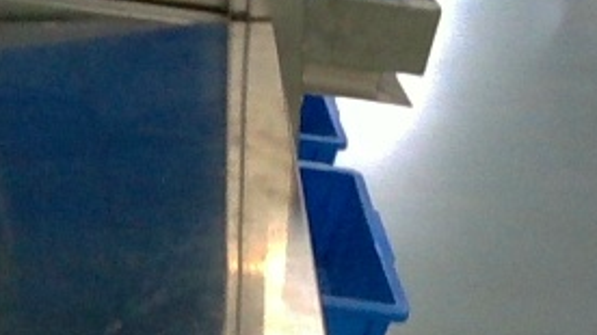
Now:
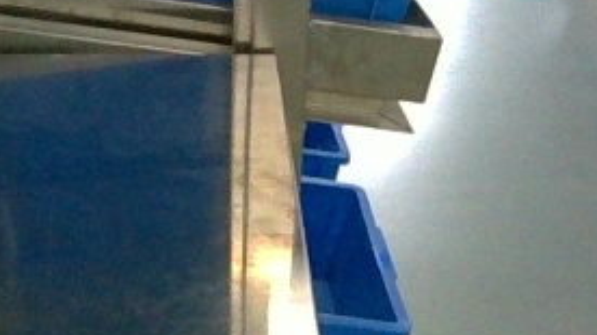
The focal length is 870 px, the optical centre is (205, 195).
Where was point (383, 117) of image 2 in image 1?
[381, 90]
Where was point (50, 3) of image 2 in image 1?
out of view
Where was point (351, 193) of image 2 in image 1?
[348, 177]
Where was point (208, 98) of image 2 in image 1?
[204, 64]
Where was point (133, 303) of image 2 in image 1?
[125, 258]
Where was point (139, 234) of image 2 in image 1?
[132, 192]
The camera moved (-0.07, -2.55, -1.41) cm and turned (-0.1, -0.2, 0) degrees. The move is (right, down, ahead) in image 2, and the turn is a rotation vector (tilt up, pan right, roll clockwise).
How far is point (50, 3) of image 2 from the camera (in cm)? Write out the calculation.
In image 1: out of view, so can't triangulate
Depth ≈ 77.7 cm
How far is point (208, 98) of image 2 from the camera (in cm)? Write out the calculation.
In image 1: (204, 64)
Lens distortion: small
Corrected for the turn = (204, 64) rotated by (0.1, 0.2, 0) degrees = (207, 62)
Parallax in y = 62 - 98 = -36 px
Pixels from centre = 62 - 195 = -133 px
Depth = (focal length × move down - pixels from centre × move ahead) / parallax = (870 × (-2.55) - (-133) × (-1.41)) / (-36) = (-2218.5 - 187.53) / (-36) = -2406.03 / (-36) = 66.8 cm
